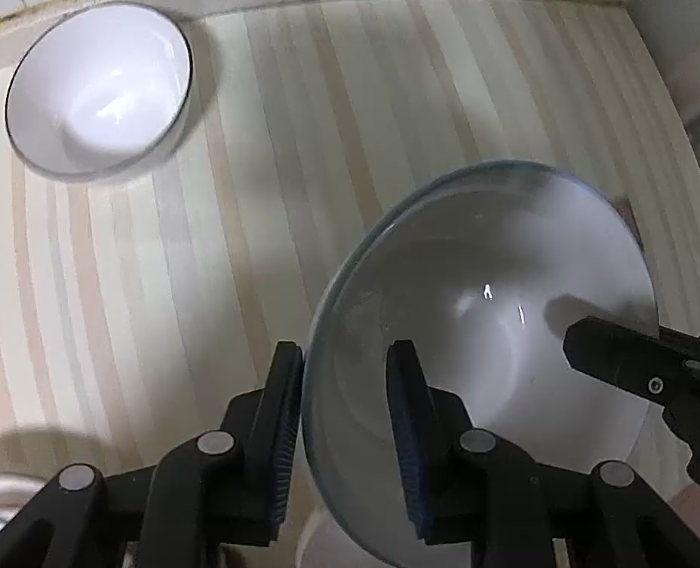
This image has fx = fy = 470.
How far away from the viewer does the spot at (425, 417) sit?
Looks like 8.6 centimeters.

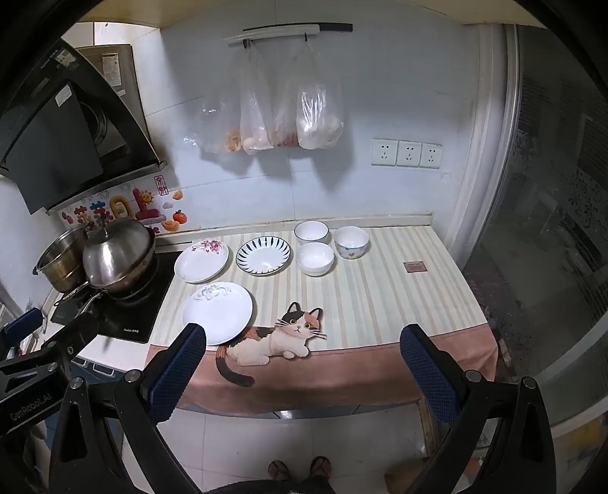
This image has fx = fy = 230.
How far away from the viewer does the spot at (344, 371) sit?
Looks like 48.5 centimeters.

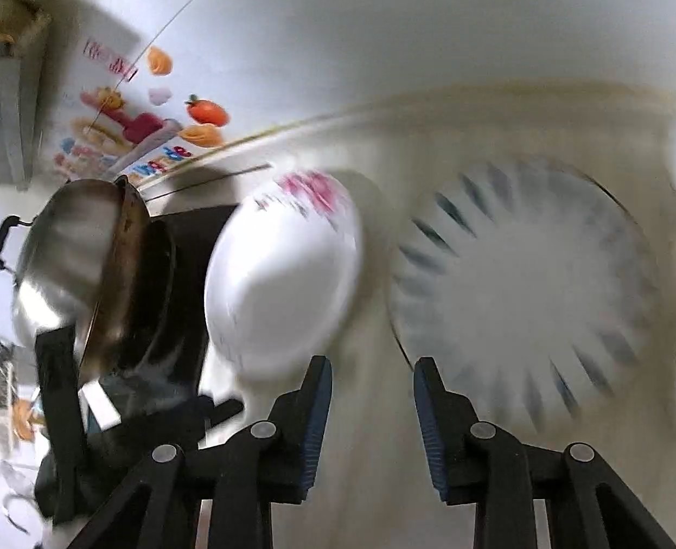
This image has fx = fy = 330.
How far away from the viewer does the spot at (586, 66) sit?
Looks like 16.3 centimeters.

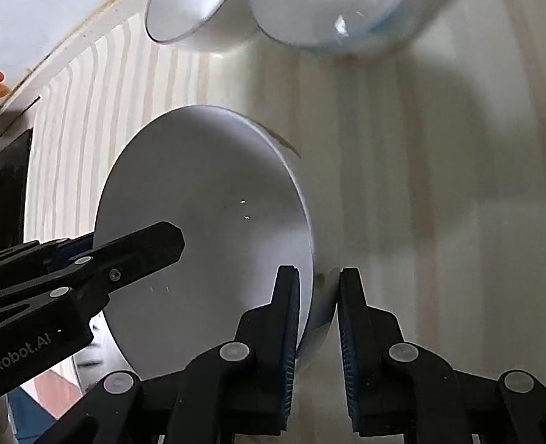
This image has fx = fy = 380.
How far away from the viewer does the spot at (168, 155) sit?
Looks like 16.0 centimeters.

